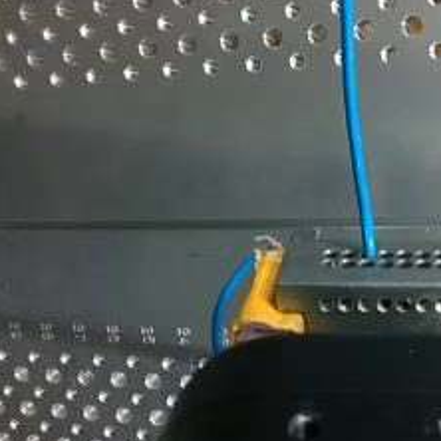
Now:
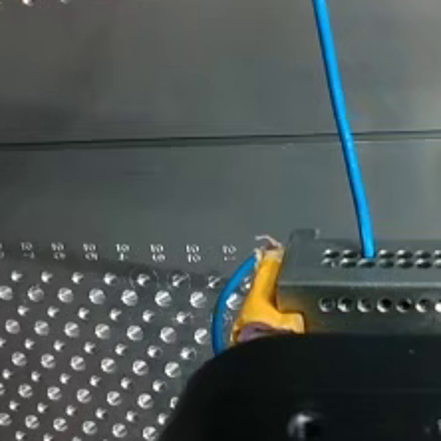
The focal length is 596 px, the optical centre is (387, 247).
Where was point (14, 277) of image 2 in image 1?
[32, 357]
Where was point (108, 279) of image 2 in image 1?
[139, 361]
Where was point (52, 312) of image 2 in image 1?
[70, 395]
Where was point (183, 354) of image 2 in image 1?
hidden
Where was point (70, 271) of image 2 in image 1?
[96, 350]
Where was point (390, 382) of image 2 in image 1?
on the gripper
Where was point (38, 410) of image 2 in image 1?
out of view
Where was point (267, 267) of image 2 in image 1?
on the gripper
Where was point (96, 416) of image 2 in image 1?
out of view
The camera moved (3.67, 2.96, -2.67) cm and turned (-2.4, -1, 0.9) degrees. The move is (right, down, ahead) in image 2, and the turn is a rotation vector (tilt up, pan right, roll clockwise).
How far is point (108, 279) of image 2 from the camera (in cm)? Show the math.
In image 1: (139, 361)
Lens distortion: small
Corrected for the turn = (139, 361) rotated by (2.4, 1, -0.9) degrees = (154, 338)
Disparity in y = 338 - 279 = 59 px
Pixels from centre = 338 - 247 = 91 px
Depth = (focal length × move down - pixels from centre × move ahead) / disparity = (596 × 2.96 - 91 × (-2.67)) / 59 = (1764.16 - (-242.97)) / 59 = 2007.13 / 59 = 34.0 cm
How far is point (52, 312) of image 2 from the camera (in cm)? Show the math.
In image 1: (70, 395)
Lens distortion: small
Corrected for the turn = (70, 395) rotated by (2.4, 1, -0.9) degrees = (88, 372)
Disparity in y = 372 - 312 = 60 px
Pixels from centre = 372 - 247 = 125 px
Depth = (focal length × move down - pixels from centre × move ahead) / disparity = (596 × 2.96 - 125 × (-2.67)) / 60 = (1764.16 - (-333.75)) / 60 = 2097.91 / 60 = 35.0 cm
